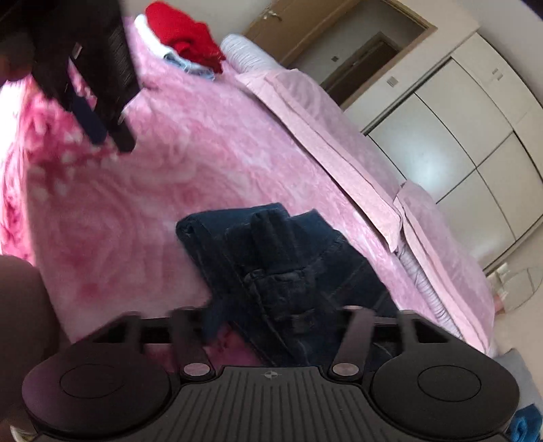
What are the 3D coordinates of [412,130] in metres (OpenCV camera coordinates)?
(1.309, -0.979, 1.905)

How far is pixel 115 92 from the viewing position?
10.3 centimetres

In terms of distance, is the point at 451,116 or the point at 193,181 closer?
the point at 193,181

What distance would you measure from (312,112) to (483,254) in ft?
7.761

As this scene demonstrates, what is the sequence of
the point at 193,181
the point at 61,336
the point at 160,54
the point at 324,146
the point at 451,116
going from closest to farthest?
the point at 61,336 → the point at 193,181 → the point at 160,54 → the point at 324,146 → the point at 451,116

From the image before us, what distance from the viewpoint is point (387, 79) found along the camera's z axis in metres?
1.816

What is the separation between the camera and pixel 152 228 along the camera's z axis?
16.2 cm

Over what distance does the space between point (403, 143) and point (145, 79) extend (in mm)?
2283

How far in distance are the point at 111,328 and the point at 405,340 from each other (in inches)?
3.82

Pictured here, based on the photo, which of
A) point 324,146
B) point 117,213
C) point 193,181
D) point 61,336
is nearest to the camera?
point 61,336

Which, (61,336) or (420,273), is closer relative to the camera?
(61,336)

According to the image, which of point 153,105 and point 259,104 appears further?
point 259,104

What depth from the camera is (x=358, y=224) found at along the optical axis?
0.688m

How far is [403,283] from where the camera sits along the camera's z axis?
2.232ft

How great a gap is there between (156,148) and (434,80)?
256.3 centimetres

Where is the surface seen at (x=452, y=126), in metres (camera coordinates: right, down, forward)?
(1.678, -1.016, 1.703)

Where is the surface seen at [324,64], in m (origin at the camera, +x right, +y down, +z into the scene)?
(0.779, -2.429, 2.889)

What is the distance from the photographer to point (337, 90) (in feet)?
9.825

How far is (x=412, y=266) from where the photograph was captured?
77.8 cm

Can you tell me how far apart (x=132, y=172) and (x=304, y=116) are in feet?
2.198

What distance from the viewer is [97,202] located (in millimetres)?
138

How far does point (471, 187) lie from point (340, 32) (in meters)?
2.698

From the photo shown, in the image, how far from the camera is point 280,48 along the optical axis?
1.939m
